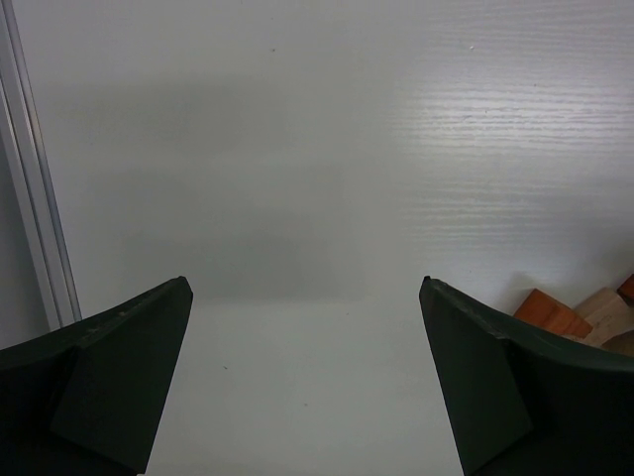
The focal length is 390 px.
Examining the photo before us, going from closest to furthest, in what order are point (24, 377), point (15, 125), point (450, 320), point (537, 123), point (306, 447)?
point (24, 377) → point (450, 320) → point (537, 123) → point (15, 125) → point (306, 447)

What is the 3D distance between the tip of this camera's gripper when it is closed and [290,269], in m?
0.12

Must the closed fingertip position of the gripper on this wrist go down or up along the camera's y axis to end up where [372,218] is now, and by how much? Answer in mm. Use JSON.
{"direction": "up", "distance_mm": 32}

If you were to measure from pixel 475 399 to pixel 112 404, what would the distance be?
0.295 ft

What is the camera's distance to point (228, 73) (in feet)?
0.78

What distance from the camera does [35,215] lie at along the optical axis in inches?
10.96

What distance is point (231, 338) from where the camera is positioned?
29.2cm

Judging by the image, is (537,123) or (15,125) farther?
(15,125)

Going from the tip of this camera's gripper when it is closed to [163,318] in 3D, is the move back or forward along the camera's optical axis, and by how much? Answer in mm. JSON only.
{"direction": "back", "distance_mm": 25}

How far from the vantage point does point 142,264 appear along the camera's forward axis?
0.28 metres

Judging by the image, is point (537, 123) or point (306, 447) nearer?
point (537, 123)

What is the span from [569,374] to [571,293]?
0.25m

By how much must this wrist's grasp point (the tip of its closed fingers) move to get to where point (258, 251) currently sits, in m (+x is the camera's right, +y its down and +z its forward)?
(-0.037, -0.010, 0.121)

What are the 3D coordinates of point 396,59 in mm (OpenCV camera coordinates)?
(45, -107, 230)

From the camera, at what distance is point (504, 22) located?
0.724ft

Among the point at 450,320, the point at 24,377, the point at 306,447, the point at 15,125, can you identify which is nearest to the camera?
the point at 24,377

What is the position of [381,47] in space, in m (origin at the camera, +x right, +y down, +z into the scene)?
(0.036, -0.113, 0.228)

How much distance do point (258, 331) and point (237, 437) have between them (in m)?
0.10

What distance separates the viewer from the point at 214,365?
30.1cm

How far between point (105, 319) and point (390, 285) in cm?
20.2

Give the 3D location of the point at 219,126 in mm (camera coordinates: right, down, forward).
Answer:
(-65, -71, 247)

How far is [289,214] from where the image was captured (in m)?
0.26

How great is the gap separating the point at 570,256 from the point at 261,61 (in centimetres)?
23.7

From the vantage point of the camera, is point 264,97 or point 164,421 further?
point 164,421

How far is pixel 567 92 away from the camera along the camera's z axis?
0.23 m

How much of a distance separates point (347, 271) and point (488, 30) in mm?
171

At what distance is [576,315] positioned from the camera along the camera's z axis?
0.24 metres
